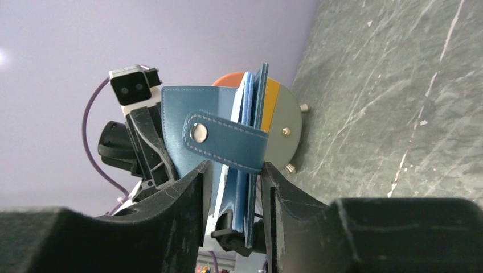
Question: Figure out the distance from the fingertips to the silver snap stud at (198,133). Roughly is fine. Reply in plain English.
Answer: Measured from the fingertips, the silver snap stud at (198,133) is 3 cm away.

